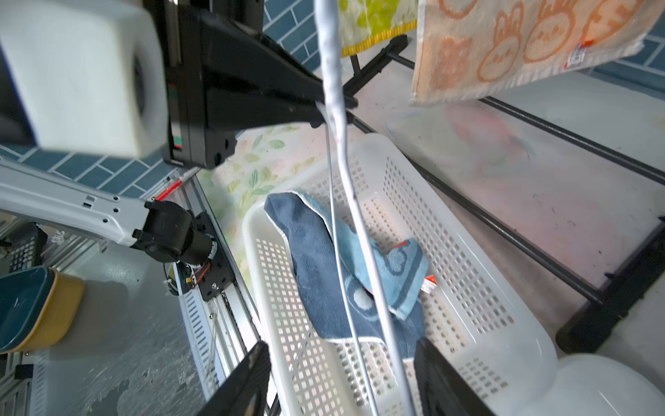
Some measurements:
Where does the white perforated plastic basket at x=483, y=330 sit laterally compared with the fingertips? Answer: Right 18.2 centimeters
Is the blue towel at x=301, y=223 located on the left relative to the gripper in this image? (Y/N) Answer: Y
